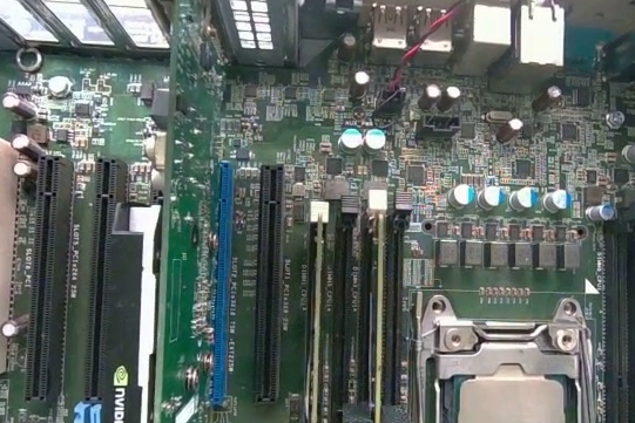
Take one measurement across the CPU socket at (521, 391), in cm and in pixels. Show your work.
True size ≈ 7.2 cm
Opposite edges: (420, 389), (594, 393)
Apparent size = √((594 − 420)² + (393 − 389)²) = 174 px
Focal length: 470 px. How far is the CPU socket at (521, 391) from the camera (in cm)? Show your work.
Depth = focal length × true size ÷ apparent size = 470 × 7.2 ÷ 174 = 19.4 cm
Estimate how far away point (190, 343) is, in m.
0.136
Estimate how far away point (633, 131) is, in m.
0.201
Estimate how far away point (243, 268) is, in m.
0.182
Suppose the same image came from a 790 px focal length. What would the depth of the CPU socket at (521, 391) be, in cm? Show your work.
Depth = focal length × true size ÷ apparent size = 790 × 7.2 ÷ 174 = 32.7 cm
